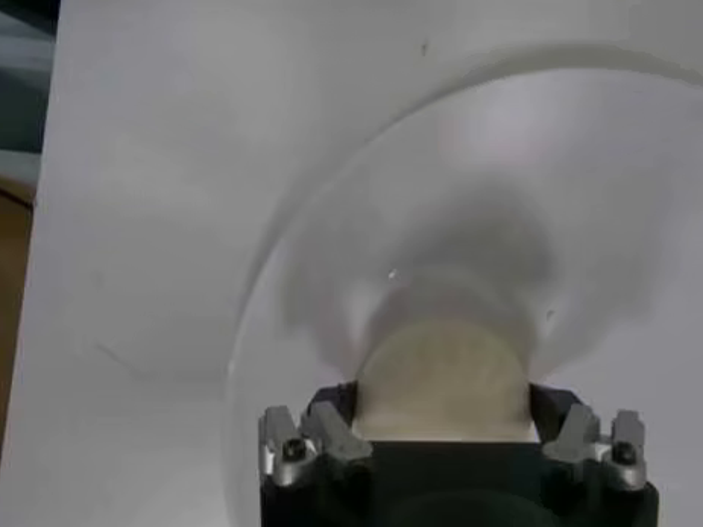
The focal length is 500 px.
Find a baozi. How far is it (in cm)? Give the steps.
Position in the image: (442, 368)
Opposite edges: (357, 381), (527, 381)
Apparent span = 527 - 357 = 170 px
True span: about 7.9 cm
Depth = focal length * true span / apparent span = 500 * 7.9 / 170 = 23.2 cm
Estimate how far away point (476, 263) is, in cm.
23.7
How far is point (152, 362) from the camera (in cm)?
24.1
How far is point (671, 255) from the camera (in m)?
0.238
